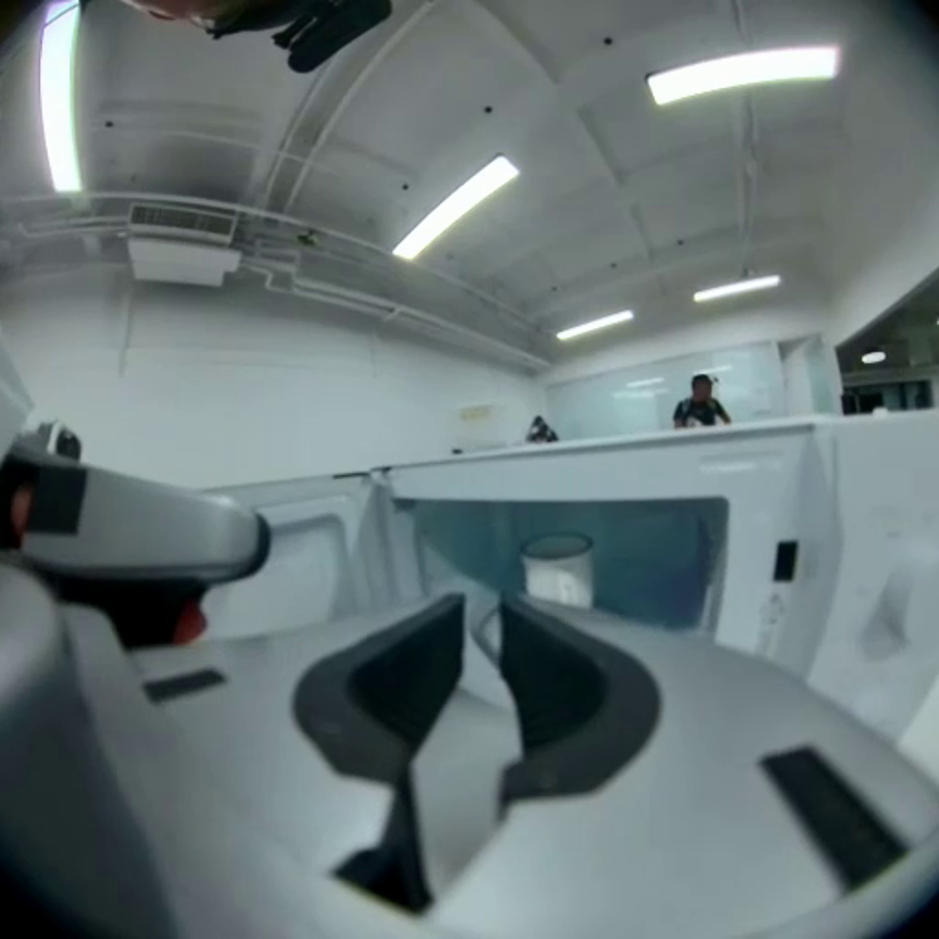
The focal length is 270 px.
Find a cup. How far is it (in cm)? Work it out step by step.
Position in the image: (560, 571)
Edges: (525, 571), (591, 571)
Apparent span = 591 - 525 = 66 px
Physical span ≈ 5.7 cm
Distance from the camera = focal length × physical span / apparent span = 270 × 5.7 / 66 = 23.3 cm
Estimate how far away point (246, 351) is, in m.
2.113
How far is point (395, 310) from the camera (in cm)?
266.1
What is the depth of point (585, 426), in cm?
496.7
